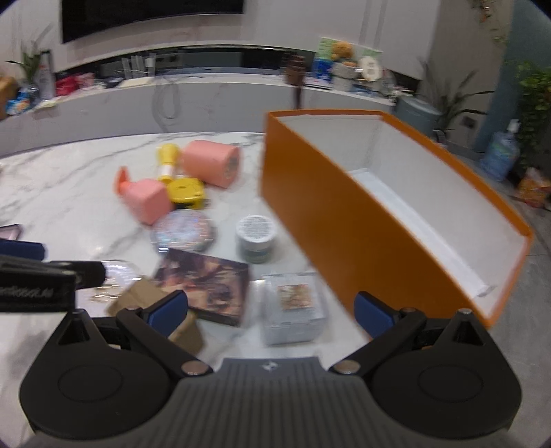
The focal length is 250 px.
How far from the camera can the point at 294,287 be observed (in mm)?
206

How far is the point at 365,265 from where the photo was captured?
0.20 metres

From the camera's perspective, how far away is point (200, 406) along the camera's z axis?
4.2 cm

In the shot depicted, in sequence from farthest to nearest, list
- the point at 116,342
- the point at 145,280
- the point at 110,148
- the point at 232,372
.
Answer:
the point at 110,148 > the point at 145,280 > the point at 116,342 > the point at 232,372

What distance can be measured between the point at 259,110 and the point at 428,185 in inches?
45.74

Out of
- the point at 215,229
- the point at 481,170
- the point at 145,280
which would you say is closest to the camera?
the point at 145,280

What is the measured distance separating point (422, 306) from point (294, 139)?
18.8 centimetres

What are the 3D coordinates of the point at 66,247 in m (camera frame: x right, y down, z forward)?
(-0.264, 0.019, 0.256)

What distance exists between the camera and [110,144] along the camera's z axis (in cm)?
44.0

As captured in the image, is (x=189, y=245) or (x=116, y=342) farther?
(x=189, y=245)

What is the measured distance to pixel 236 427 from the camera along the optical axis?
3.8cm

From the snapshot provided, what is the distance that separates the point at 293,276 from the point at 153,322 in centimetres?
13.7

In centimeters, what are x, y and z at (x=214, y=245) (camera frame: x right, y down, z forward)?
(-6.5, 1.4, 28.9)

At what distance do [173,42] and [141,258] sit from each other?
1540 millimetres

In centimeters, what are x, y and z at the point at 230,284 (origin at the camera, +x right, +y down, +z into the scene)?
(-3.7, 4.6, 22.9)

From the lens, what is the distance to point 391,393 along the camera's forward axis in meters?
0.04

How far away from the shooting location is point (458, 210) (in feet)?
0.94

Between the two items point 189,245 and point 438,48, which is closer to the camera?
point 189,245

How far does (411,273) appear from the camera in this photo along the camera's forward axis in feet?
0.52

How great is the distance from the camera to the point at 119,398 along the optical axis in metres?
0.04

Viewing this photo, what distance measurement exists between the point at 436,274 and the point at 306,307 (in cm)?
10.1

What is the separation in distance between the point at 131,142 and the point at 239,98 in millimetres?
947

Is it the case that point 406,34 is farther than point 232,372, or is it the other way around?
point 406,34
